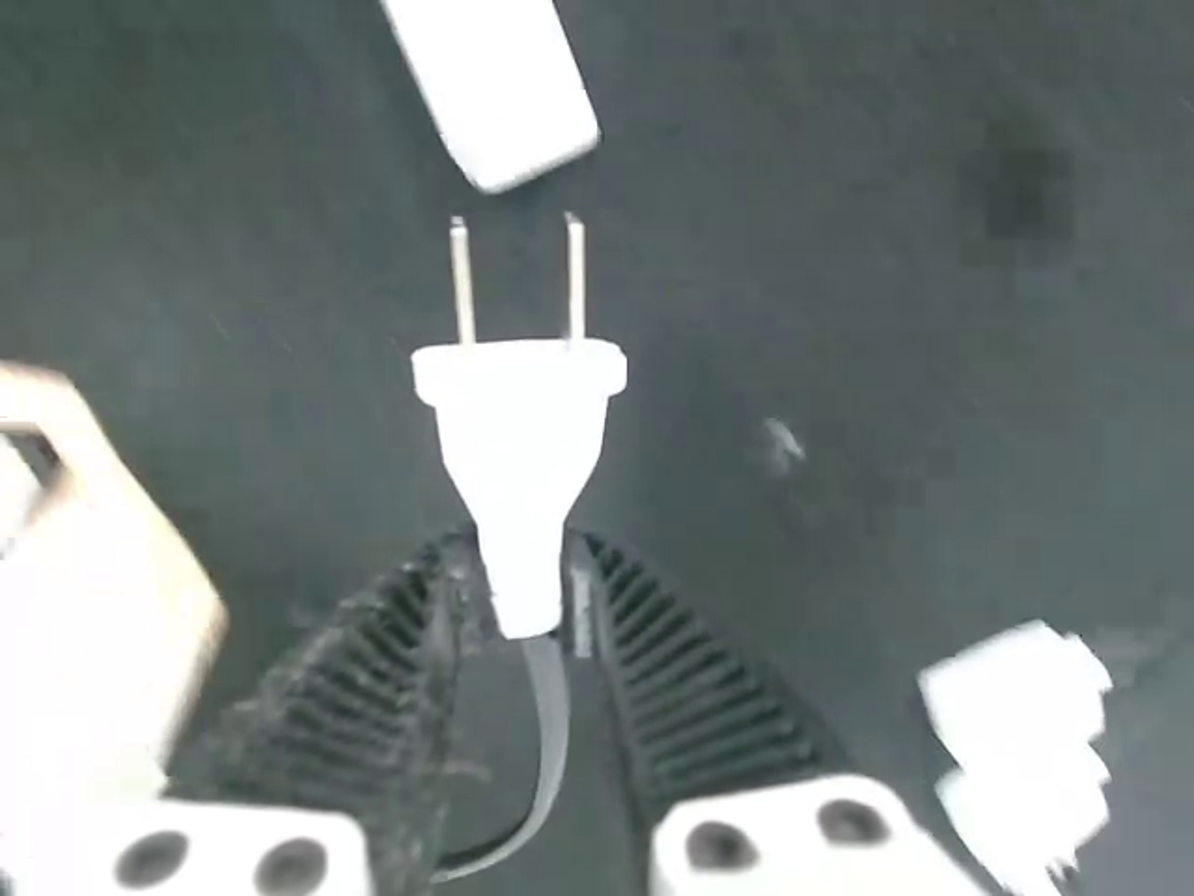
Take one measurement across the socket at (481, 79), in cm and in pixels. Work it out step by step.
Physical span ≈ 3.5 cm
Edge pixels: (426, 102), (570, 44)
Span in the image = sqrt((570 - 426)^2 + (102 - 44)^2) = 155 px
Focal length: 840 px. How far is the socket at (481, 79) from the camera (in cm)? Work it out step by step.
Depth = focal length * physical span / span in the image = 840 * 3.5 / 155 = 19.0 cm
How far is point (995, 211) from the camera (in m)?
0.238
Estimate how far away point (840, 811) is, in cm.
7.9
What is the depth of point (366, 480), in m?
0.217
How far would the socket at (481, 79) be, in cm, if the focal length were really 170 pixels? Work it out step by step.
Depth = focal length * physical span / span in the image = 170 * 3.5 / 155 = 3.8 cm
